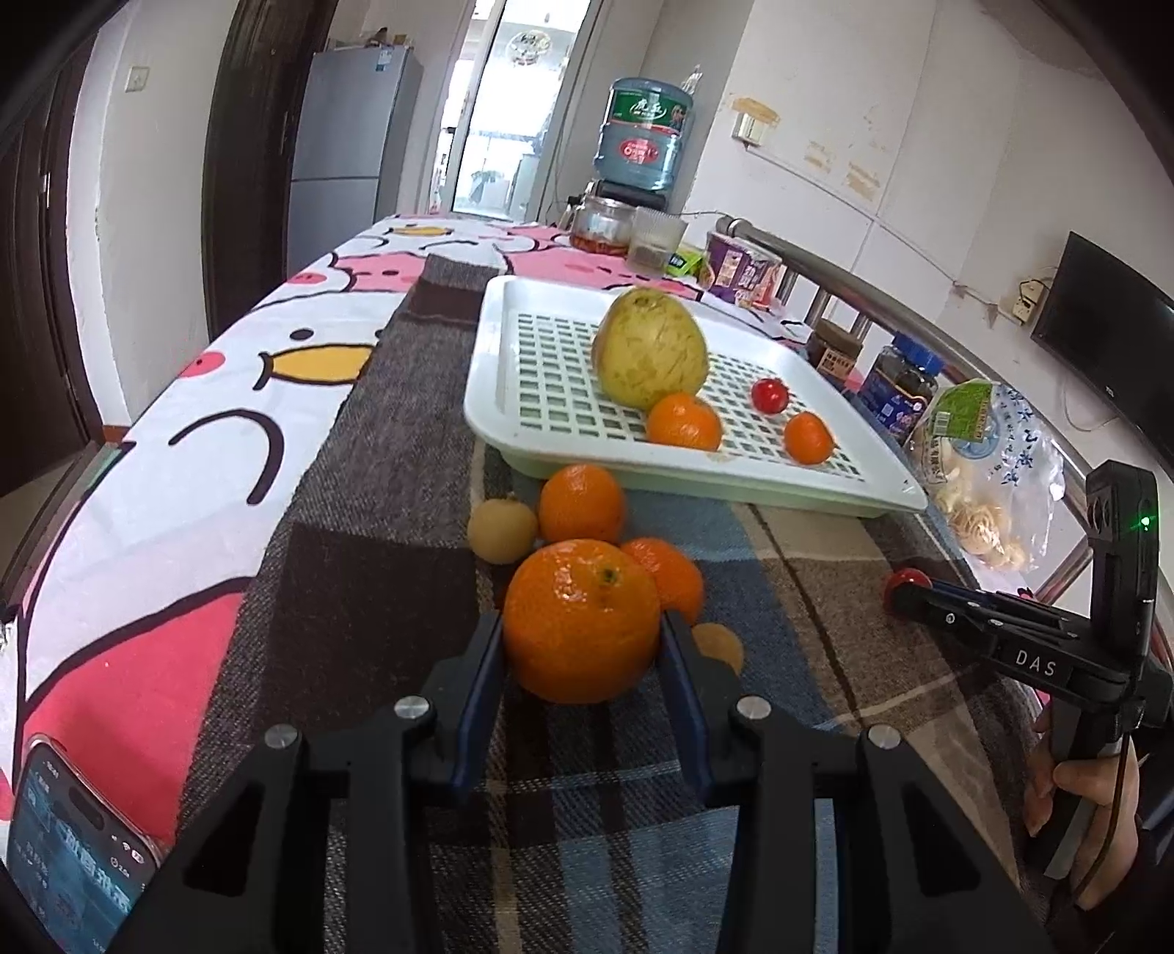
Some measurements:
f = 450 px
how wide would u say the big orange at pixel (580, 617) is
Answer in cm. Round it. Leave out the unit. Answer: 4
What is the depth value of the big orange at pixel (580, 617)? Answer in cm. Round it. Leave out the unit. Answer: 10
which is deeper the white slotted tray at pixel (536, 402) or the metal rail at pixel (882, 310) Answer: metal rail
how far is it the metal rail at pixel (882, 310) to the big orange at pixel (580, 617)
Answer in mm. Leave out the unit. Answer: 799
